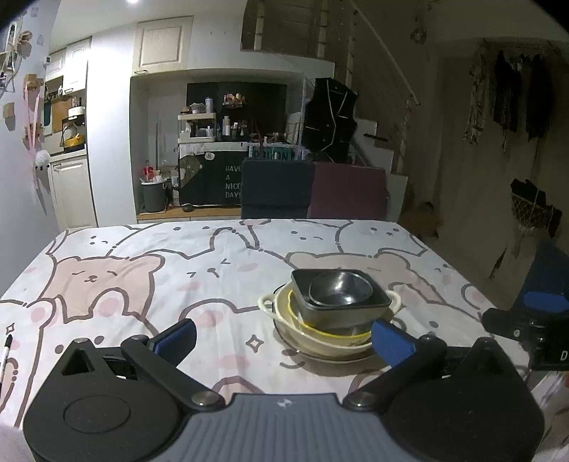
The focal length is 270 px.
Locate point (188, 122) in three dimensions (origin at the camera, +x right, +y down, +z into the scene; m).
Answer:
(-0.810, -1.177, 1.950)

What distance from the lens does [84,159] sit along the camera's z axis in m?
1.731

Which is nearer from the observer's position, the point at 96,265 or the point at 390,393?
the point at 390,393

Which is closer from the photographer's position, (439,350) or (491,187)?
(439,350)

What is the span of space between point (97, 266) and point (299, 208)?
1.107m

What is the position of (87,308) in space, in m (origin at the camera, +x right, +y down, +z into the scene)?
(-0.380, 0.094, 0.406)

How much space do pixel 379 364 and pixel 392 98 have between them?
2519mm

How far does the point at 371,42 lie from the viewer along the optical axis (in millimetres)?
1710

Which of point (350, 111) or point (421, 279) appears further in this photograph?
point (350, 111)

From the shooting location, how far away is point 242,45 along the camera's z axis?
5.148ft

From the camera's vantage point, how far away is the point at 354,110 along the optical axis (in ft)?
6.689

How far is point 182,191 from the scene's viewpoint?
219.6 cm

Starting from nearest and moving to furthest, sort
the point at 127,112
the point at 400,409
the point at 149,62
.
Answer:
the point at 400,409 < the point at 149,62 < the point at 127,112

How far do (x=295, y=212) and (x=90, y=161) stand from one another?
185.5cm

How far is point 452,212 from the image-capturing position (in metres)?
2.607

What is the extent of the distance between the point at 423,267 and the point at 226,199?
6.420ft

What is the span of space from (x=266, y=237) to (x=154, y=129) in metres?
2.215

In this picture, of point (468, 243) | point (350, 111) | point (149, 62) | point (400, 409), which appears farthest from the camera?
point (468, 243)

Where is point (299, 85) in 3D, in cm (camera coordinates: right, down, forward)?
(13.5, -150.7, 193.9)

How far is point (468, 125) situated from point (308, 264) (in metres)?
2.109

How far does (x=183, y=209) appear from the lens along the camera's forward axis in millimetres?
2236

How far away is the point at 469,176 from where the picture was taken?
2.259 metres

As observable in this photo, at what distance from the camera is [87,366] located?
7.7 centimetres
